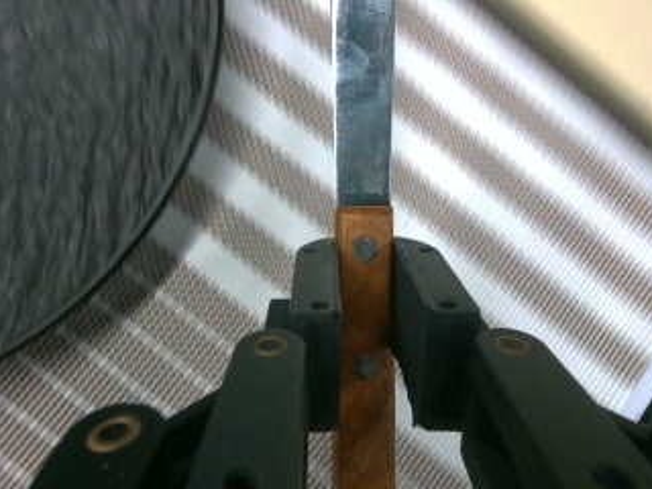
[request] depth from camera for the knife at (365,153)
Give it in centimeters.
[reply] 9.5
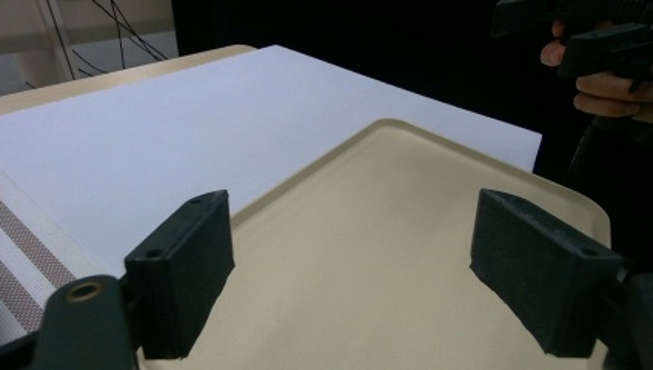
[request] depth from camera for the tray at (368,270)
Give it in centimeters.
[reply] 25.7
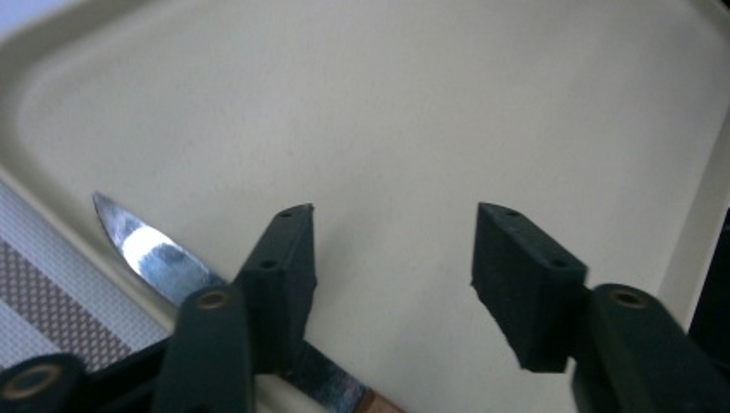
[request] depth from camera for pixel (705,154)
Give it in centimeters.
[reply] 23.4
